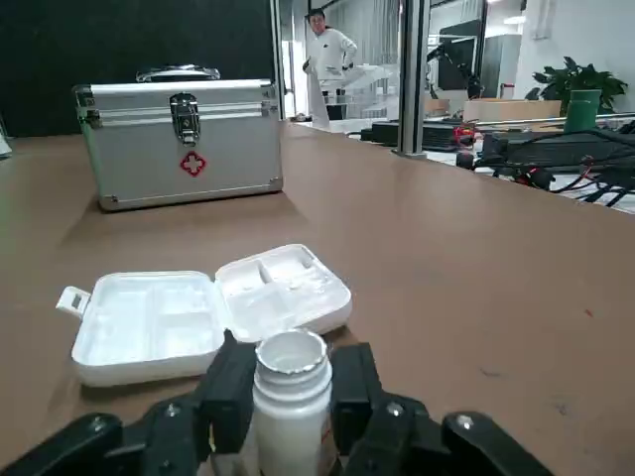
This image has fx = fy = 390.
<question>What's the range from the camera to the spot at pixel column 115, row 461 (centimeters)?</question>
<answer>Depth: 9.0 centimeters.</answer>
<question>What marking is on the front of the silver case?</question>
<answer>A red emblem with a white cross</answer>
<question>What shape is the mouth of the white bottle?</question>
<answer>Round</answer>
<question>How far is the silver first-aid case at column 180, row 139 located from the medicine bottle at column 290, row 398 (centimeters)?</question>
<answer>roughly 45.4 centimeters</answer>
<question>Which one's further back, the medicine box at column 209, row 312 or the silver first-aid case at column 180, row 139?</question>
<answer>The silver first-aid case is deeper.</answer>
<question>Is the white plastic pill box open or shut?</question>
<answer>The white plastic pill box is open.</answer>
